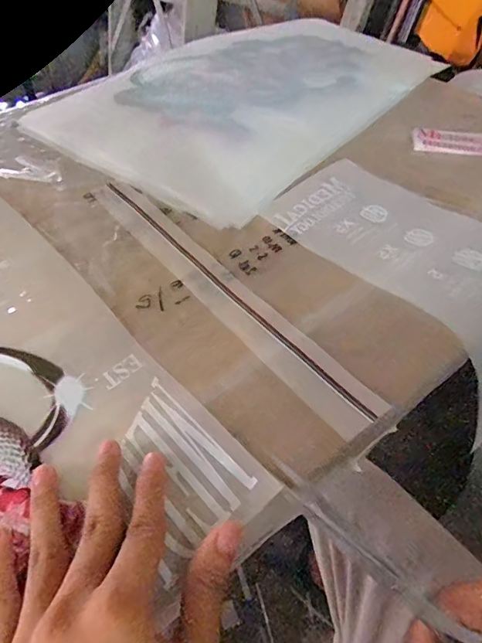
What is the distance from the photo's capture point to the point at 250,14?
1.248 m

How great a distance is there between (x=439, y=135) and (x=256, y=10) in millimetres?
1027

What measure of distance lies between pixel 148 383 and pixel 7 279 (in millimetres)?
157

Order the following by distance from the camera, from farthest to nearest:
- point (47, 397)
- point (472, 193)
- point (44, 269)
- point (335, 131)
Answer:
point (335, 131)
point (472, 193)
point (44, 269)
point (47, 397)

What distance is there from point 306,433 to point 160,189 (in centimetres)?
27.1

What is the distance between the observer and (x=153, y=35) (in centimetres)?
105.9

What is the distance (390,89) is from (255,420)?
18.69 inches

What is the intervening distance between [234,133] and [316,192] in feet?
0.456

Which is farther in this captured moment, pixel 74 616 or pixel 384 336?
pixel 384 336

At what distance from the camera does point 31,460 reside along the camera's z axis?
0.852ft

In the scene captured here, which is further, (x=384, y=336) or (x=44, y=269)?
(x=44, y=269)

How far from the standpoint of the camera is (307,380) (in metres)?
0.285

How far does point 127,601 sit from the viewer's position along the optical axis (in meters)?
0.183

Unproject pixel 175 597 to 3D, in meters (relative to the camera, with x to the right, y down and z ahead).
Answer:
(-0.029, 0.122, 0.195)

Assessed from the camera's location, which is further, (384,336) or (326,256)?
(326,256)

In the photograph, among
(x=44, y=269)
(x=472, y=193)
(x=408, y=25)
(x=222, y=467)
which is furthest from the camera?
(x=408, y=25)

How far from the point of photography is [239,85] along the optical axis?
22.03 inches

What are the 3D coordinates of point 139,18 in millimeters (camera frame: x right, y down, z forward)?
(-259, -771, 1130)

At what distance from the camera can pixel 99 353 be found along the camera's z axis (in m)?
0.307

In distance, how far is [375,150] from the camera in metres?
0.448

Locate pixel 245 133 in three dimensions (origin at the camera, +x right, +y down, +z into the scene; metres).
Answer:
(0.005, -0.205, 0.483)

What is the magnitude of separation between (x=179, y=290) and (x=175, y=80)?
0.359m

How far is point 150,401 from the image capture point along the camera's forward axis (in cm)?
28.2
